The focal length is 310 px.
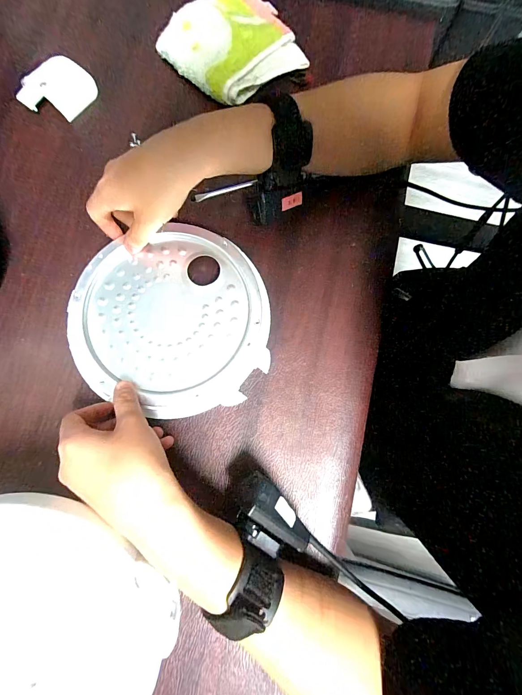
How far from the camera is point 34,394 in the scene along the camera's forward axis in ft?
1.020

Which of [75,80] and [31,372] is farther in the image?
[75,80]

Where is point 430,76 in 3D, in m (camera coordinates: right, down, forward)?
(0.152, -0.243, 0.275)

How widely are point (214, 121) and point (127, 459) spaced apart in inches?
10.52

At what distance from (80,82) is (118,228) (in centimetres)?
21.3

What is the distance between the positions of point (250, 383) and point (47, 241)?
0.271 meters

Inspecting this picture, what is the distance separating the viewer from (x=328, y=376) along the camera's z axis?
311mm

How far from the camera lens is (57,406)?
0.306 m

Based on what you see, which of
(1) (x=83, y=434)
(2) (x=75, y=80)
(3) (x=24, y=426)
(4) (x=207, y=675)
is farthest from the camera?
(2) (x=75, y=80)

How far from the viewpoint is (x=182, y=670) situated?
26.2 centimetres

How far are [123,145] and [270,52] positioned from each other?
205 millimetres

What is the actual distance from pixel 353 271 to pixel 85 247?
294 mm

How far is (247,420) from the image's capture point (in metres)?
0.303

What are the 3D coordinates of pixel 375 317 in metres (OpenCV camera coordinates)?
(0.124, -0.032, 0.333)

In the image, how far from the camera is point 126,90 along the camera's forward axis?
38.5 centimetres

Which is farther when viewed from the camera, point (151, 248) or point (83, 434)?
point (151, 248)

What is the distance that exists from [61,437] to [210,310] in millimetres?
165

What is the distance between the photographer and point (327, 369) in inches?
12.31

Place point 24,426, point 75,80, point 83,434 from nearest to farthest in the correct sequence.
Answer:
1. point 83,434
2. point 24,426
3. point 75,80

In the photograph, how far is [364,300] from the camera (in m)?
0.335

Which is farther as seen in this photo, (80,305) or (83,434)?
(80,305)

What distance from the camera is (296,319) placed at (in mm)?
325

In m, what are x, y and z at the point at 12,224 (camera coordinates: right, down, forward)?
(-0.274, -0.136, 0.339)
